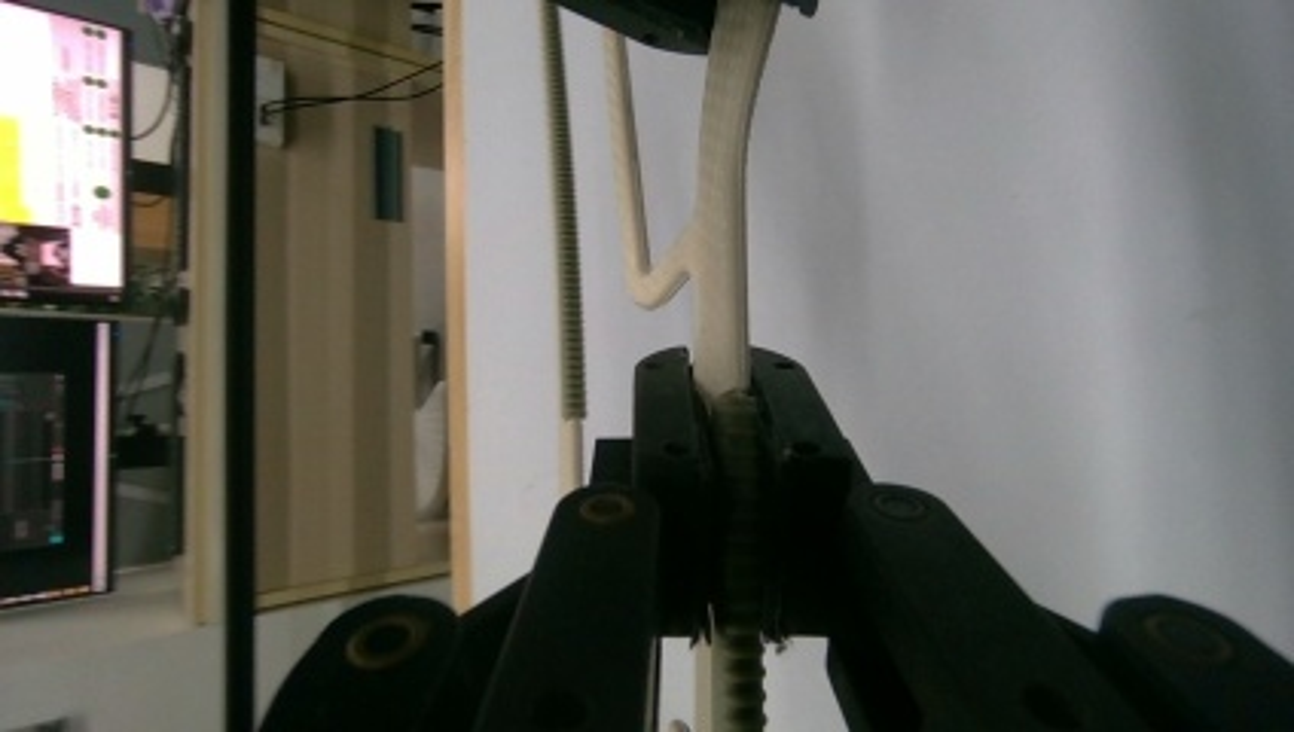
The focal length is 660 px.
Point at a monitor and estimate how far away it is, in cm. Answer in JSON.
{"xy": [56, 349], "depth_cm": 142.9}
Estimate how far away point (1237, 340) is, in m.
0.142
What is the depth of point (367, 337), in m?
1.433
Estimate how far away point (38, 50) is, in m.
1.382
